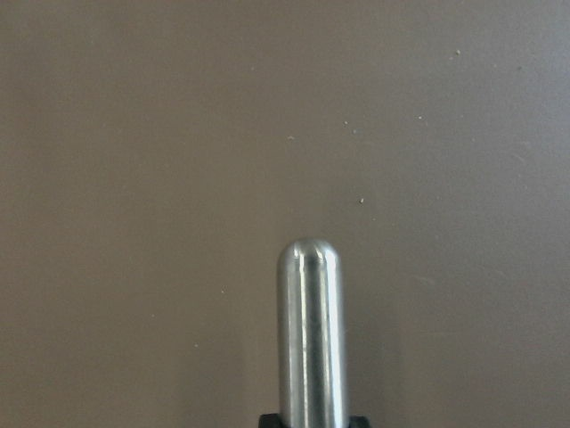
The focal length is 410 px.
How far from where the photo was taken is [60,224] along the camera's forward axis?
0.20 meters

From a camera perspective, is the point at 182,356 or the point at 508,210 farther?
the point at 508,210

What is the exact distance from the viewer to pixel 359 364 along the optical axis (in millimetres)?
207

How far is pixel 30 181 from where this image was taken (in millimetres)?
197

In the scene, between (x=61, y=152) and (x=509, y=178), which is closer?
(x=61, y=152)

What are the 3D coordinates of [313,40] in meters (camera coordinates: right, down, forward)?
(0.016, -0.098, 0.232)

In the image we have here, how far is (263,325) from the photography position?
203mm

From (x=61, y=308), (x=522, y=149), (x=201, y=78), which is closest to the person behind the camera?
(x=61, y=308)

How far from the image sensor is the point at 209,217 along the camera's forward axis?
207 mm

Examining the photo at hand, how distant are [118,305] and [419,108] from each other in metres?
0.19

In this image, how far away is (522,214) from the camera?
9.22 inches

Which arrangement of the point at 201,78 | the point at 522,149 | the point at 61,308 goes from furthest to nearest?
the point at 522,149, the point at 201,78, the point at 61,308

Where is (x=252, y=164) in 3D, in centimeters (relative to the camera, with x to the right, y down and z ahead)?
(-1.7, -2.7, 21.5)

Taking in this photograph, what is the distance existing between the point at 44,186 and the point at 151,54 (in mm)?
86

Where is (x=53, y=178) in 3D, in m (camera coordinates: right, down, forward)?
(-0.111, -0.018, 0.199)

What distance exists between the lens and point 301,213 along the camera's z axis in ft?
0.70

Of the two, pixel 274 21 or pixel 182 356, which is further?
pixel 274 21

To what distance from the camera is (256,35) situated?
0.745 feet

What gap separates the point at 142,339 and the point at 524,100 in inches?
9.86

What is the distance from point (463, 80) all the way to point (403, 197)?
82 mm

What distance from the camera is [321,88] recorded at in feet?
0.75

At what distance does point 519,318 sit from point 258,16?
0.22 metres

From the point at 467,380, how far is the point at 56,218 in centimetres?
22.0
